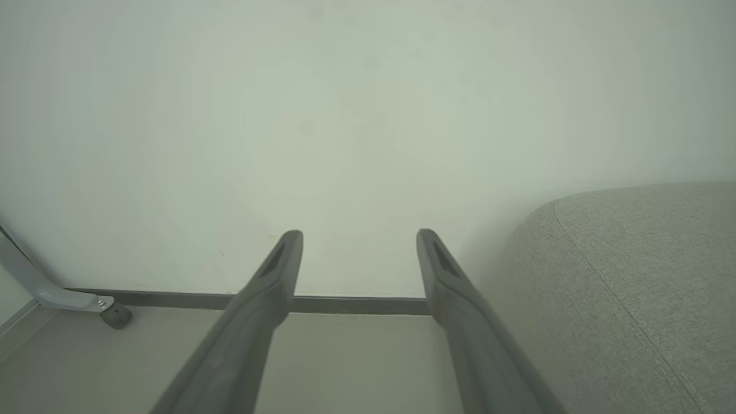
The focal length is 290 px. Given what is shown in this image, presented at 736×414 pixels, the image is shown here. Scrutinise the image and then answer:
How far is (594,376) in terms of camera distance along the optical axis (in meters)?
0.198

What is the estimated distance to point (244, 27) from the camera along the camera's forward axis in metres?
0.351

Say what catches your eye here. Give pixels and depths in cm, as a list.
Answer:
- seat (641,289): 20.7 cm

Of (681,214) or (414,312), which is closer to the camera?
(681,214)

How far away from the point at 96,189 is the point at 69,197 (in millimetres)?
78

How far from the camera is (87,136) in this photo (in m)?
0.456

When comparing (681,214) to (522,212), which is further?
(522,212)

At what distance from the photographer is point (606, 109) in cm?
34.6

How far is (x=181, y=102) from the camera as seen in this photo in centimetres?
41.0

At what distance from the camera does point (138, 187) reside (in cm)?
49.8

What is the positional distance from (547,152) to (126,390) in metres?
0.824

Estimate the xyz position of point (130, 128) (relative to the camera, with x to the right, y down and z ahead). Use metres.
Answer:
(-0.363, -0.120, 0.441)

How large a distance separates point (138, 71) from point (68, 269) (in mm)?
589

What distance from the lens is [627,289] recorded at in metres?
0.213

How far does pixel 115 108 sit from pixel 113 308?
1.521ft

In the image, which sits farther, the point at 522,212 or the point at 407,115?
the point at 522,212

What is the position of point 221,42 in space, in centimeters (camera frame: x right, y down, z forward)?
(-17.9, -20.2, 36.3)

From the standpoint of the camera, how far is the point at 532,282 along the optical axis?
0.298m
